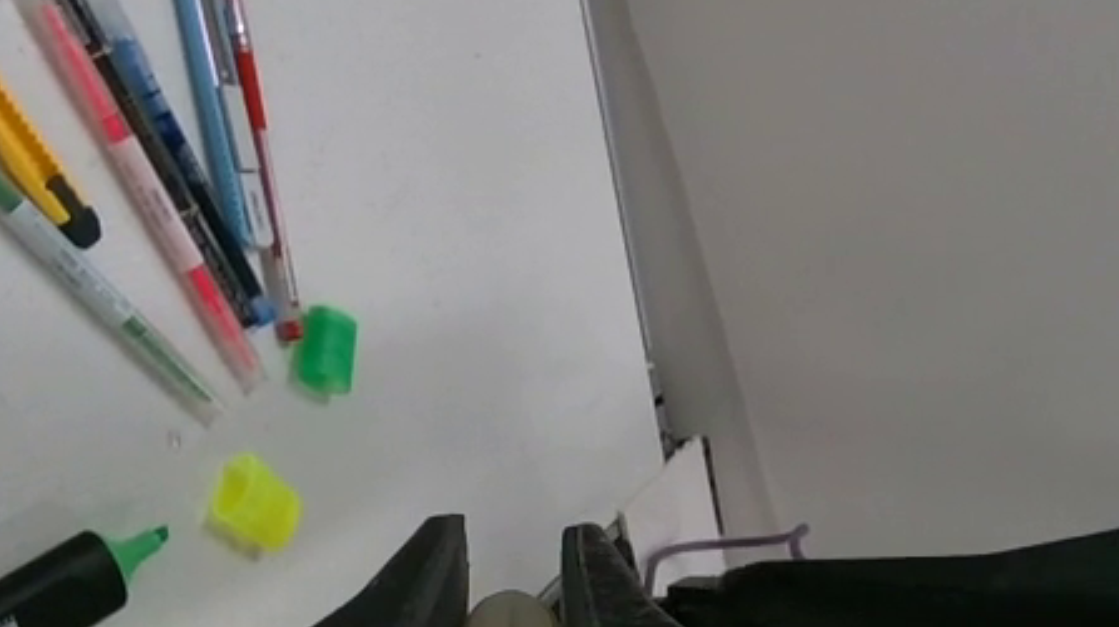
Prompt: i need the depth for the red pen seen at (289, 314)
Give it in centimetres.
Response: 39 centimetres

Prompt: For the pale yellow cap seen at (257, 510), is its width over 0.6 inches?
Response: Yes

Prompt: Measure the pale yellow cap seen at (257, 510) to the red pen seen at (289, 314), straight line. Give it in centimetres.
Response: 8 centimetres

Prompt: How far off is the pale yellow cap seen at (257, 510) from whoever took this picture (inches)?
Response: 14 inches

